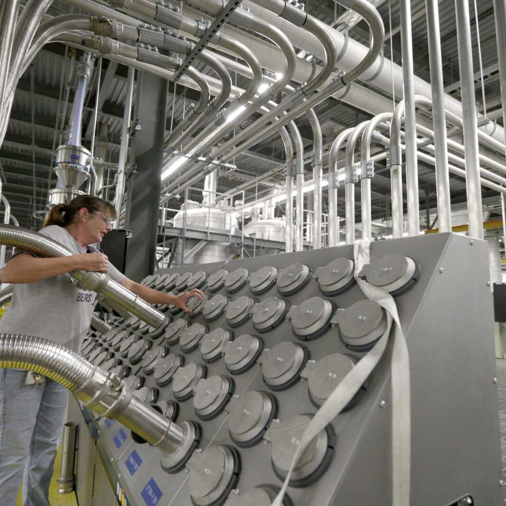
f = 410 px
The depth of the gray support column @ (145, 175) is 328.4 cm.
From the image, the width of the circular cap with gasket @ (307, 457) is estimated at 16.6 cm.
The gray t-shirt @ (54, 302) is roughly 42.4 cm across.
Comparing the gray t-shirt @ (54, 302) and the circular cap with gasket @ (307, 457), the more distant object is the gray t-shirt.
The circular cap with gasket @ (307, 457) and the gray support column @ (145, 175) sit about 271.7 cm from each other.
